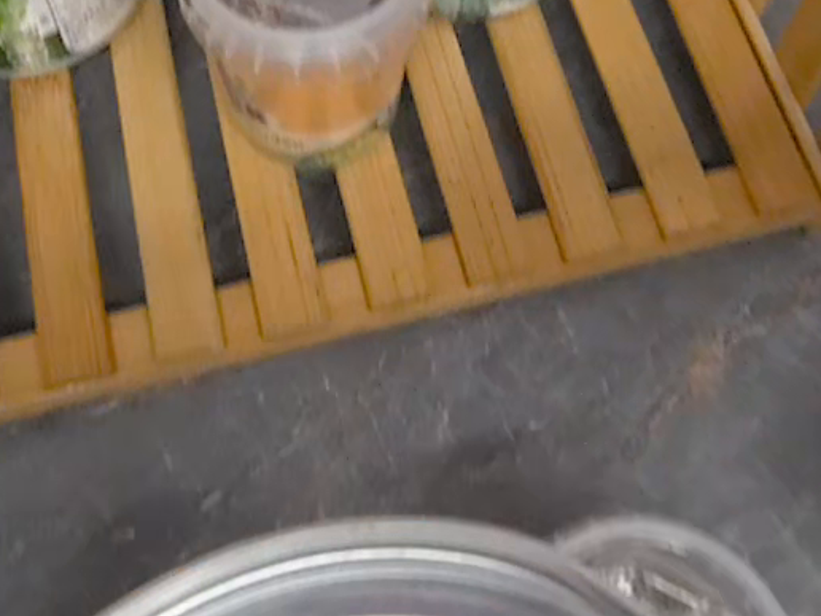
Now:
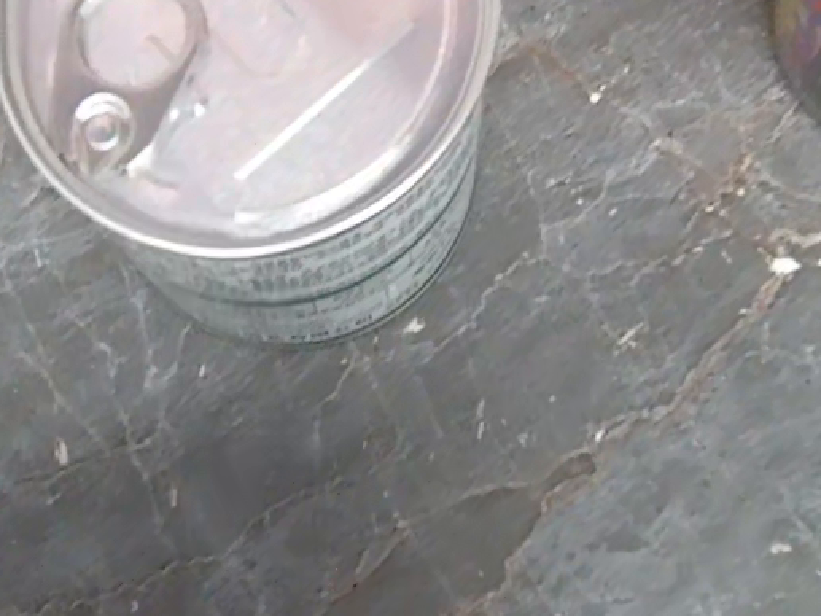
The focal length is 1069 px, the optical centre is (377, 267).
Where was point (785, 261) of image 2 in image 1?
out of view
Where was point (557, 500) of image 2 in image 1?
out of view
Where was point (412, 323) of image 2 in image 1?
out of view
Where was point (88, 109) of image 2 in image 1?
out of view
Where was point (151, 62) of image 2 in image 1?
out of view
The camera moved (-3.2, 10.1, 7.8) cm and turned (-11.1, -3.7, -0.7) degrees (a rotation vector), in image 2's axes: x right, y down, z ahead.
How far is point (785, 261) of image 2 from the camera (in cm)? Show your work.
Match in image 1: out of view, so can't triangulate
Estimated depth ≈ 20.7 cm
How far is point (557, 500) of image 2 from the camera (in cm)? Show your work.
Match in image 1: out of view, so can't triangulate
Estimated depth ≈ 19.7 cm
